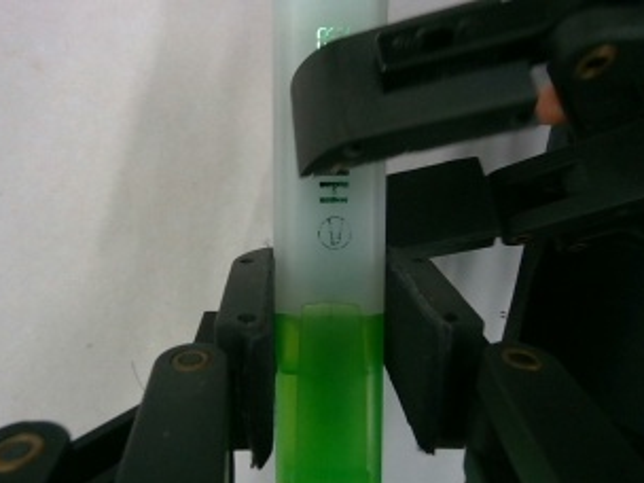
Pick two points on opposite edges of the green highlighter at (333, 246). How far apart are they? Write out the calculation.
Physical size ≈ 2.0 cm
Endpoints: (276, 246), (384, 246)
Size in the image = 384 − 276 = 108 px
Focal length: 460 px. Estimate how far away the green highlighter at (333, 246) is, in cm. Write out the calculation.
Distance from the camera = focal length × physical size / size in the image = 460 × 2.0 / 108 = 8.5 cm
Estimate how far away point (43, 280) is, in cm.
14.7
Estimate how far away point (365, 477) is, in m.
0.083
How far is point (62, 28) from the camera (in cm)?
15.1
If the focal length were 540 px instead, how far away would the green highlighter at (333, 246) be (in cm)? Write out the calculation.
Distance from the camera = focal length × physical size / size in the image = 540 × 2.0 / 108 = 10.0 cm
